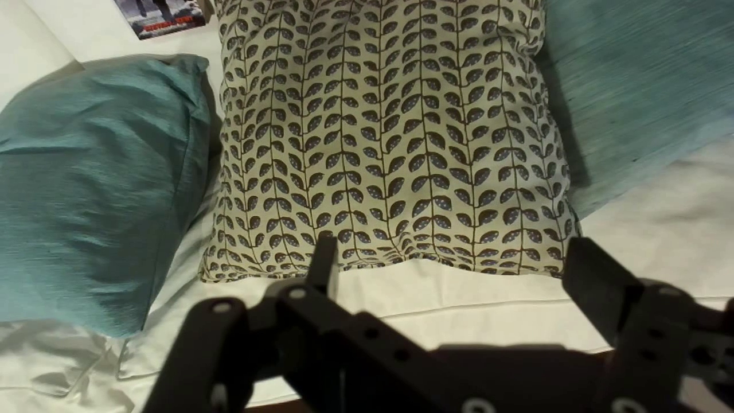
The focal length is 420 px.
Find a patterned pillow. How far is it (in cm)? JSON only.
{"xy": [391, 141], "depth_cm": 42.0}
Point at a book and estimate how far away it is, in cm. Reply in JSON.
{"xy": [156, 18], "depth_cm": 58.2}
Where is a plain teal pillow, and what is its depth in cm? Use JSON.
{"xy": [105, 128], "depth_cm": 58.8}
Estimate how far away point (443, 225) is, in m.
0.411
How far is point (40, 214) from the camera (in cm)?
52.3
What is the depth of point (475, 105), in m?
0.413
